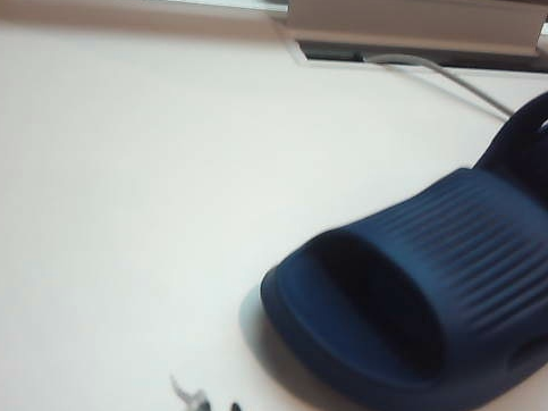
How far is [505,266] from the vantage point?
0.807 feet

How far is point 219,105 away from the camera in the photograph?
44.7 cm

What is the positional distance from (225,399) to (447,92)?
436 mm

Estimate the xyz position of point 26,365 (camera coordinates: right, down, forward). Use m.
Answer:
(-0.109, 0.070, 0.226)

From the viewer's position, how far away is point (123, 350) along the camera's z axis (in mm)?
240

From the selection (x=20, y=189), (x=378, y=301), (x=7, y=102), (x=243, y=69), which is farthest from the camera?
(x=243, y=69)

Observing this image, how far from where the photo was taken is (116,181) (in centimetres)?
33.9

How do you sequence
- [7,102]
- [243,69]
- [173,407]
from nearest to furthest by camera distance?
1. [173,407]
2. [7,102]
3. [243,69]

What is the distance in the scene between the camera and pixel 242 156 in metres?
0.390

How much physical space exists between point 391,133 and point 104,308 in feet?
0.992

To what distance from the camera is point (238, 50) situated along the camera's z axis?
547mm

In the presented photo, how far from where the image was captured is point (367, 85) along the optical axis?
1.754 feet

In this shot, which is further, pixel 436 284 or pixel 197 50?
pixel 197 50

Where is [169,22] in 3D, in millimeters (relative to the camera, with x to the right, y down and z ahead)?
(-116, -203, 575)

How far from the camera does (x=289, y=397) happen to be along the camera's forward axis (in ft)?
0.775

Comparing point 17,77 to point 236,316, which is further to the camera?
point 17,77

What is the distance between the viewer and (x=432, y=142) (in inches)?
18.16

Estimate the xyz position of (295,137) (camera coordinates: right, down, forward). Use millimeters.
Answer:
(18, -56, 426)

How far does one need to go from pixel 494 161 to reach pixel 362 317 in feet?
0.445

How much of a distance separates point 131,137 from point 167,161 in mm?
38

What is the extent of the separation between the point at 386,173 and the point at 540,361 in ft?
0.613

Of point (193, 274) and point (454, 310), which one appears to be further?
point (193, 274)

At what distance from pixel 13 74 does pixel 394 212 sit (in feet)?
1.100
